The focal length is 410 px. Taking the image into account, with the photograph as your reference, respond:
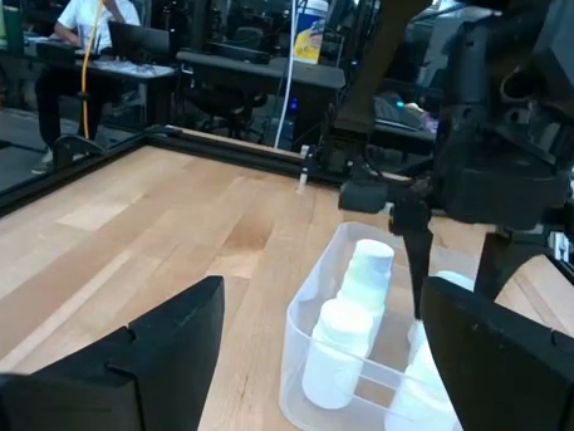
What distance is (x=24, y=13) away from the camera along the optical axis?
222.6 centimetres

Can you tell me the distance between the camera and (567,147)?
0.227 metres

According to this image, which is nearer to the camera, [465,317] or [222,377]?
[465,317]

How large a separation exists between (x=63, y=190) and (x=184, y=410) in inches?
21.43

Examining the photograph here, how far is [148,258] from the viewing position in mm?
426

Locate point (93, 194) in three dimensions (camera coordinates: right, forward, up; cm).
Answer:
(-26.2, 54.2, 2.9)

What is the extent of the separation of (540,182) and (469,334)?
177 millimetres

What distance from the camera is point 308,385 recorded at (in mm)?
264

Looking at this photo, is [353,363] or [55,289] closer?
[353,363]

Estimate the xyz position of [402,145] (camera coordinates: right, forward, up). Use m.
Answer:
(0.308, 1.100, 0.188)

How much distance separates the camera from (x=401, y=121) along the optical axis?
114.0 centimetres

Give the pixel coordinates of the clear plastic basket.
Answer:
(309, 298)

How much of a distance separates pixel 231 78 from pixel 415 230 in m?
0.942

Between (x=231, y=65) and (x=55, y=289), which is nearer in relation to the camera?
(x=55, y=289)

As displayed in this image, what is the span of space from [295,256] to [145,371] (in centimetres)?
43.1

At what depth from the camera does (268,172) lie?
76.3 cm

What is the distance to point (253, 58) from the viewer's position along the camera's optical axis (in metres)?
1.217

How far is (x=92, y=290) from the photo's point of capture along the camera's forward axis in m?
0.360
